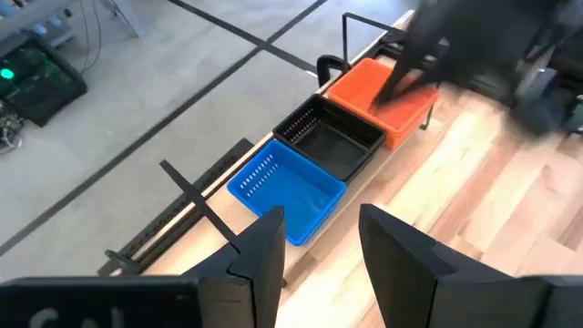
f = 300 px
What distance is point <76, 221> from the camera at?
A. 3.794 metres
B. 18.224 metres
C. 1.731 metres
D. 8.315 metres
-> C
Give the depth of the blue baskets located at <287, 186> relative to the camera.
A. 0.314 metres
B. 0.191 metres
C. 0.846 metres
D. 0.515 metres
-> D
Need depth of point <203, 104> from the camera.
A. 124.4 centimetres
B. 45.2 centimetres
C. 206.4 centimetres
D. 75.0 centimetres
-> C
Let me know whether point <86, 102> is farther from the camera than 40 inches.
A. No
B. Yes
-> B
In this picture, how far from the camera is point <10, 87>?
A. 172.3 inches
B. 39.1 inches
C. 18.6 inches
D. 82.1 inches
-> D
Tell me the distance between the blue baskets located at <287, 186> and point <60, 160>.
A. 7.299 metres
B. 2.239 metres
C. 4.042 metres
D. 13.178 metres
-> B
